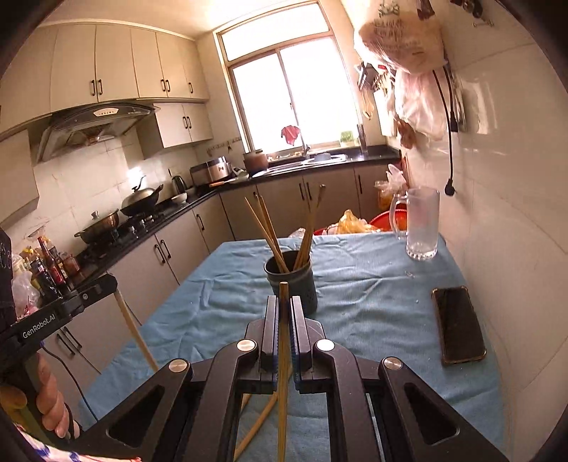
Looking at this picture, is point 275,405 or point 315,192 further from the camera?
point 315,192

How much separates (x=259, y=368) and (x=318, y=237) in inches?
23.11

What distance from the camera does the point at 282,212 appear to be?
5.549ft

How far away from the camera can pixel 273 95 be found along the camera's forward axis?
5.914 ft

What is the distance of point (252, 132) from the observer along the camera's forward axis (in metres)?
2.066

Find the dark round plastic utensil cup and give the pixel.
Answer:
[291,280]

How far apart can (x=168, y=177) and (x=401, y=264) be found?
210.4 cm

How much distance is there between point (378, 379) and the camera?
61mm

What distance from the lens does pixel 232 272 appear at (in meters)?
0.584

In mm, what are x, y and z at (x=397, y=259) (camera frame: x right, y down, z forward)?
(274, 33, 457)

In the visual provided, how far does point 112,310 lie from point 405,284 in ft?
3.977

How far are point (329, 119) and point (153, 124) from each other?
157.5 cm

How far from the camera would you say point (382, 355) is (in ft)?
0.881

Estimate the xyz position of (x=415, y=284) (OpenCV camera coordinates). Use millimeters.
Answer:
(270, 77, 371)

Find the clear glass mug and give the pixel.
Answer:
(420,224)

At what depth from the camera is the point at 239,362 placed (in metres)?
0.071

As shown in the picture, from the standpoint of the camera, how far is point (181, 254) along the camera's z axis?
53.16 inches

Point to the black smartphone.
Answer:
(457, 325)

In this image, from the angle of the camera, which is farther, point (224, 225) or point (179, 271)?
point (224, 225)

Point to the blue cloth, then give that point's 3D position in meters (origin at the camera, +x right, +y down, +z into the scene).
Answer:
(219, 301), at (-0.139, 0.129, 0.478)

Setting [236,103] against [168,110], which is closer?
[168,110]

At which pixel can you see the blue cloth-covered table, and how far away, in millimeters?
(373,301), 370 millimeters
